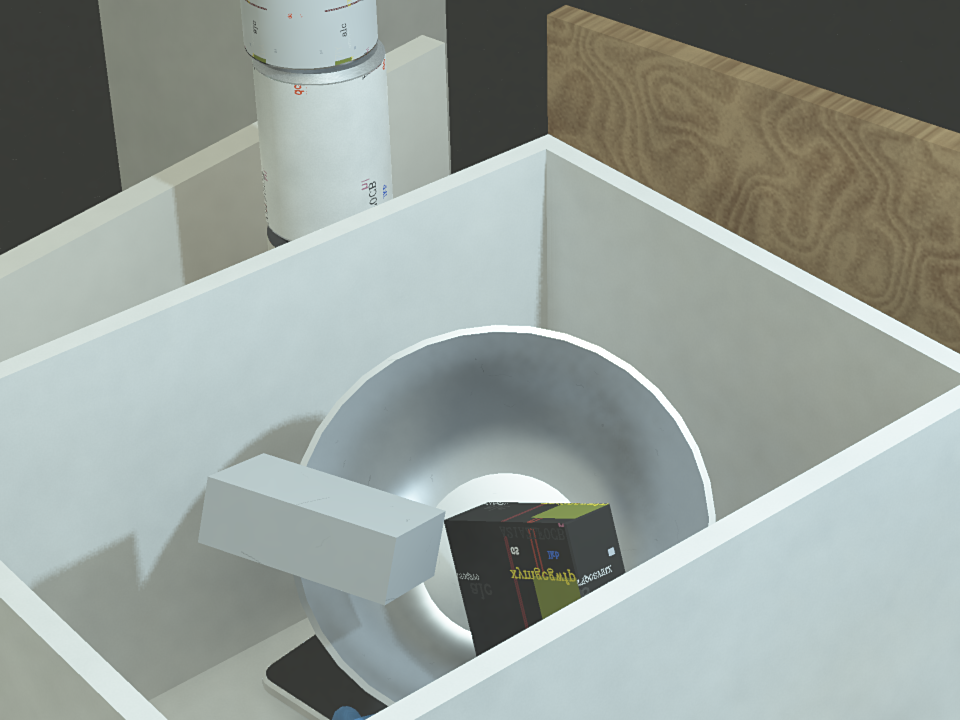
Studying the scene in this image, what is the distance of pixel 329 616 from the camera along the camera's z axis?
1.001 m

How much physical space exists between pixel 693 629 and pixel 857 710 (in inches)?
5.86

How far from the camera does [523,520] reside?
3.151ft

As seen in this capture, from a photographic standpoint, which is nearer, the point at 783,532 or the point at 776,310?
the point at 783,532

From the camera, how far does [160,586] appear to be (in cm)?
110.0

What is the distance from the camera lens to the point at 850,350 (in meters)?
1.020

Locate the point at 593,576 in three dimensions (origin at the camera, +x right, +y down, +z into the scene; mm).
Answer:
(48, 91, 945)

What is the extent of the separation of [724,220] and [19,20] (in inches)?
91.32

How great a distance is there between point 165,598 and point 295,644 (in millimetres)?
87

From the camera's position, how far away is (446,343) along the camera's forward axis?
1.033 m

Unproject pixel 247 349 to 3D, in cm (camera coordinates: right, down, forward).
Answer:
(-11.0, -0.5, 107.1)

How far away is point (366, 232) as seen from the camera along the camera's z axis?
42.86 inches

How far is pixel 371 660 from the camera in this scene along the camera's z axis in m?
1.002

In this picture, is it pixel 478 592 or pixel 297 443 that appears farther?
pixel 297 443

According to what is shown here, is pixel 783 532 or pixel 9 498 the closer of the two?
pixel 783 532

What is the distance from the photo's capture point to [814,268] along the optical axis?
1.437 m

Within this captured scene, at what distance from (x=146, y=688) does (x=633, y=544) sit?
26.4cm
